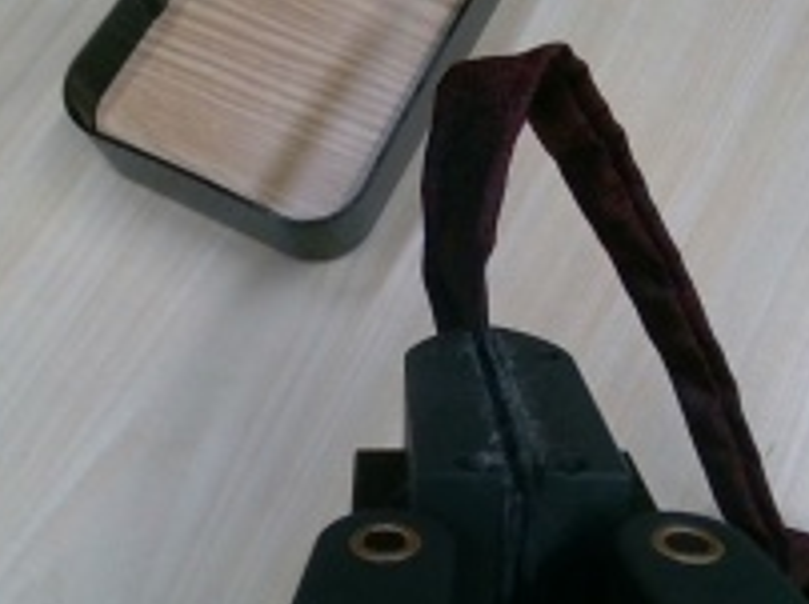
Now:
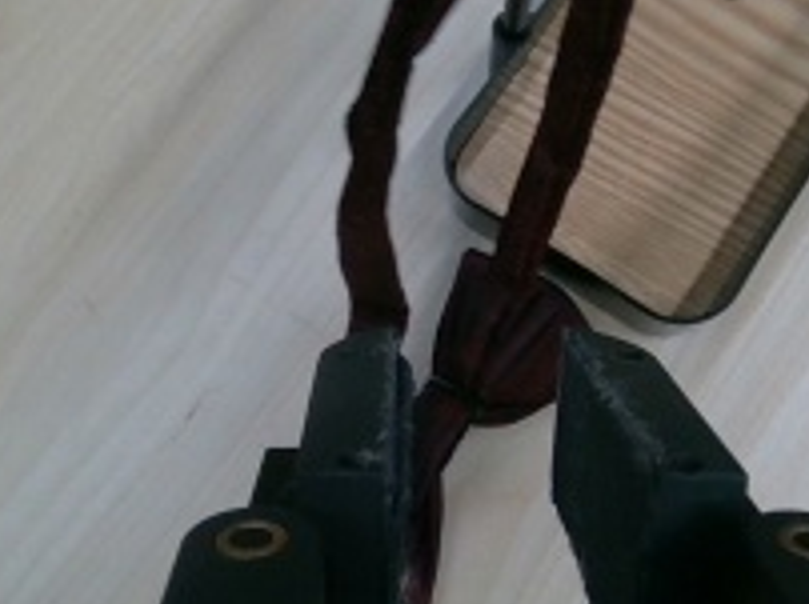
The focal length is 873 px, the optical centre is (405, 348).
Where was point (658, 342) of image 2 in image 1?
[317, 265]
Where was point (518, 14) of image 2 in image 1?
out of view
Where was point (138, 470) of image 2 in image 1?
out of view
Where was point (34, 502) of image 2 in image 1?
out of view
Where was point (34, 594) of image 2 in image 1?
out of view
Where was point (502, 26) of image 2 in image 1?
out of view
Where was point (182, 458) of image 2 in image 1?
out of view
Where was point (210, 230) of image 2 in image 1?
out of view
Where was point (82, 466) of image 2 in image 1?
out of view
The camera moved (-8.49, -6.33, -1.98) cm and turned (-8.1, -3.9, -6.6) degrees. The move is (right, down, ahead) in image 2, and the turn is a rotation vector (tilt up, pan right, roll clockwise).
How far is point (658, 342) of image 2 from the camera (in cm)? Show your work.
In image 1: (317, 265)
Lens distortion: small
Without the rotation = (317, 265) rotated by (8.1, 3.9, 6.6) degrees = (393, 132)
Shift in x = 393 - 658 = -265 px
Pixels from centre = 393 - 405 = -12 px
Depth = (focal length × move right - pixels from centre × move ahead) / shift = (873 × (-8.49) - (-12) × (-1.98)) / (-265) = (-7411.77 - 23.76) / (-265) = -7435.53 / (-265) = 28.1 cm
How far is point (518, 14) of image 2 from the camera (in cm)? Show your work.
In image 1: out of view, so can't triangulate
Depth by eye ≈ 26.1 cm
